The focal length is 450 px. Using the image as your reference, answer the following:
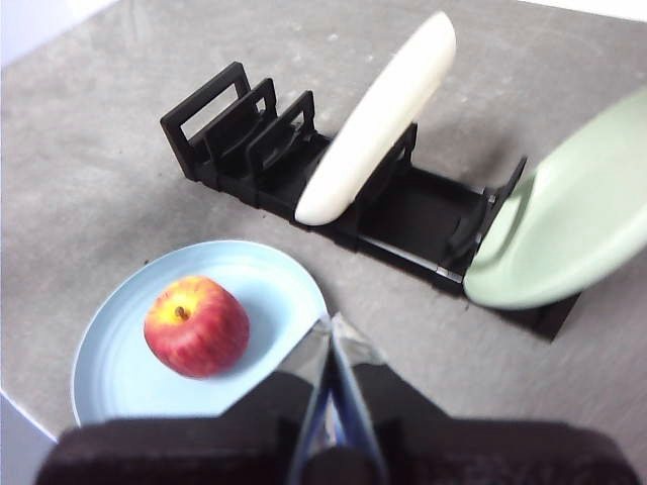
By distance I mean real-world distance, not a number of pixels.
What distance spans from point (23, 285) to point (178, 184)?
0.178m

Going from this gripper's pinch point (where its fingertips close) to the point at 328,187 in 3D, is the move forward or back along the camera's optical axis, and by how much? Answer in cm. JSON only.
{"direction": "forward", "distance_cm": 17.8}

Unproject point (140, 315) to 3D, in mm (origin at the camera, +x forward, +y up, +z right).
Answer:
(400, -65, -167)

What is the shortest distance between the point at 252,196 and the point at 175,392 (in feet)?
0.658

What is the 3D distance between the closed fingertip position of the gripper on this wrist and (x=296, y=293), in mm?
262

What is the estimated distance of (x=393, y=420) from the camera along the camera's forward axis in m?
0.067

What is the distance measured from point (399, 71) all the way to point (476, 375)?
0.227 meters

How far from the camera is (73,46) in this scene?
725 millimetres

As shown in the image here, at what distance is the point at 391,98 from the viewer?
0.286 m

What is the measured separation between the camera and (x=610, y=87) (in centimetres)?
53.9

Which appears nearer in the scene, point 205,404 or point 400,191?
point 205,404

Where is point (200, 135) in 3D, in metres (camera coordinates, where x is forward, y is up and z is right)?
(0.487, 0.112, -0.139)

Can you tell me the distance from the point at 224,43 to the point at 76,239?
382 mm

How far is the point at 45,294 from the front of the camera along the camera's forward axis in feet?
1.414

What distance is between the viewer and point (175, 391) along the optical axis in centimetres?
35.8

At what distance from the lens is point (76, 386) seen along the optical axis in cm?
34.5

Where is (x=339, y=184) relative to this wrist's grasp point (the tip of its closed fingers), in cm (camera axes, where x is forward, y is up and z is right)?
(17.7, 6.5, 0.5)

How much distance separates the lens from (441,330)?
37.2cm

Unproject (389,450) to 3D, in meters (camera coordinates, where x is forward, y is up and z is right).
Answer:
(0.066, -0.030, 0.008)

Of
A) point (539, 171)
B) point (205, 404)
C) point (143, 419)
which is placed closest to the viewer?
point (143, 419)

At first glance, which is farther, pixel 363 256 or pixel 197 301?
pixel 363 256

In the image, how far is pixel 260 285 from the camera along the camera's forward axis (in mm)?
410

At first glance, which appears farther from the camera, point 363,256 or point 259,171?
point 259,171

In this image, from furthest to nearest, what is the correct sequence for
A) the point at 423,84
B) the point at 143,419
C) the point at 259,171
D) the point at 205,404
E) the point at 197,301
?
1. the point at 259,171
2. the point at 205,404
3. the point at 197,301
4. the point at 423,84
5. the point at 143,419

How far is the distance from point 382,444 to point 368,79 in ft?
1.913

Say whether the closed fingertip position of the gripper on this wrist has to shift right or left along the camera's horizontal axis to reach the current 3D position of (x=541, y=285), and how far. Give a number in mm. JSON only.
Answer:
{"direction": "right", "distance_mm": 119}

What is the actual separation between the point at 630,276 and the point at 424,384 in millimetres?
202
